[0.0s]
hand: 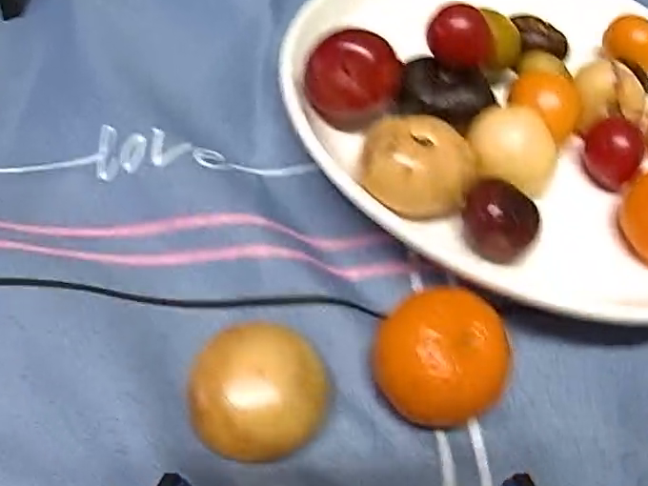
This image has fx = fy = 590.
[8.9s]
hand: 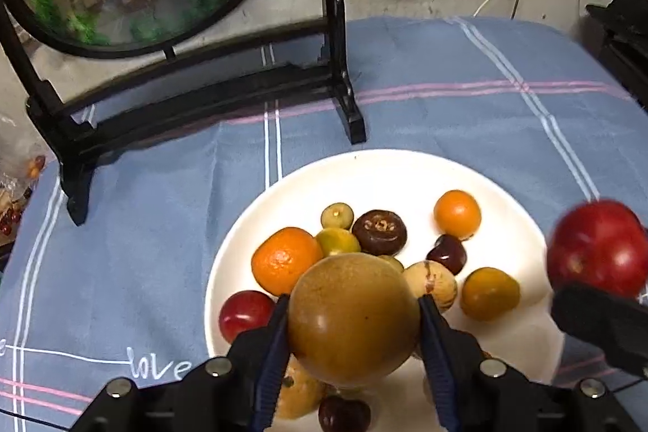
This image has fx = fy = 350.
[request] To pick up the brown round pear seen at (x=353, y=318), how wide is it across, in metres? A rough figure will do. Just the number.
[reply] 0.04
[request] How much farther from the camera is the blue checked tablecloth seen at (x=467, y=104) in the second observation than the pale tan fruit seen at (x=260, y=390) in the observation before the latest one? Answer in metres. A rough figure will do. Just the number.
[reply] 0.19
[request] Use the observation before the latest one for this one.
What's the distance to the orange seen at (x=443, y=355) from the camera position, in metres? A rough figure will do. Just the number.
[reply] 0.18
